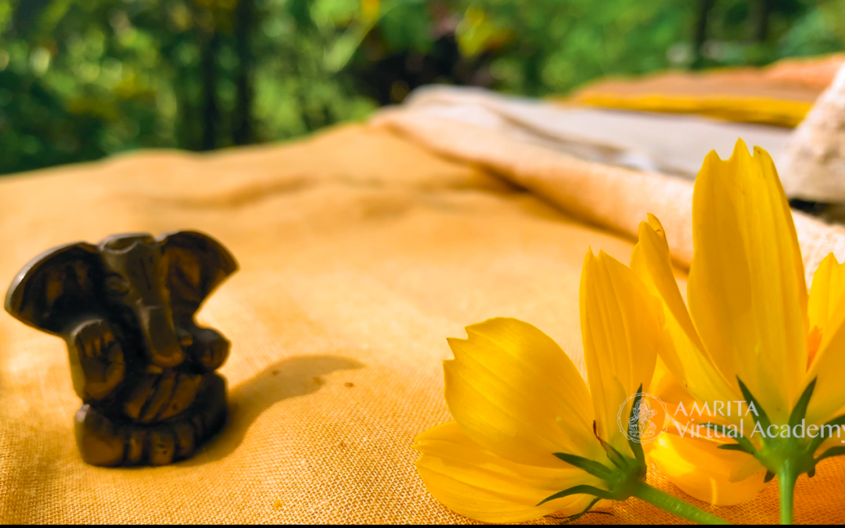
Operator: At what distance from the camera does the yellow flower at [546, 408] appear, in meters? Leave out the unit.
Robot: 0.085
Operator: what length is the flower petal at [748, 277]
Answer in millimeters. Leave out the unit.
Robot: 29
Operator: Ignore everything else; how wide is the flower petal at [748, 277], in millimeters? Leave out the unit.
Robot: 12
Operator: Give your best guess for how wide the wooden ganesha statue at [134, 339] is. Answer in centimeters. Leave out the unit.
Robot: 2.9
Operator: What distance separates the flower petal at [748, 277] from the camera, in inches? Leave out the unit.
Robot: 3.2
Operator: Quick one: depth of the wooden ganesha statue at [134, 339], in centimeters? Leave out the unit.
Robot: 12.1
